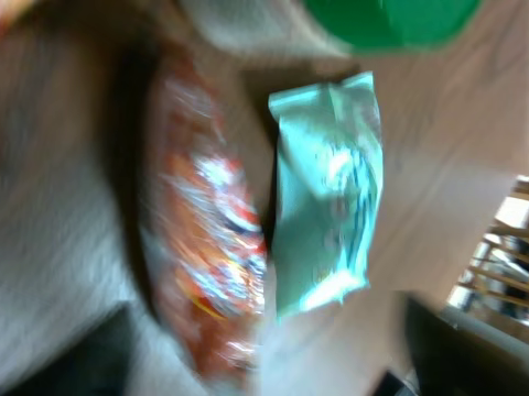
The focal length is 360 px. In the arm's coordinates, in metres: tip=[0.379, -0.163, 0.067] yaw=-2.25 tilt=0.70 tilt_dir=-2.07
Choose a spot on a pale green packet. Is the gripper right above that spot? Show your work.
Pale green packet: pixel (325, 113)
Going straight down, the gripper lands at: (171, 256)
Error right in the image ≈ 0.082 m
Error up in the image ≈ 0.048 m
Image right, in the arm's axes = (cos(yaw), sin(yaw)) = (cos(-2.25), sin(-2.25)) = (-0.628, -0.778)
Image up, in the arm's axes = (-sin(yaw), cos(yaw)) = (0.778, -0.628)
Move = error right · image right + error up · image up = 0.082 · (-0.628, -0.778) + 0.048 · (0.778, -0.628) = (-0.014, -0.094) m
New position = tip + move = (0.379, -0.163) + (-0.014, -0.094) = (0.365, -0.257) m
Length of the move = √((-0.014)² + (-0.094)²) = 0.095 m
Lined up (within 0.02 m)? 0.095 ≥ 0.02, so no
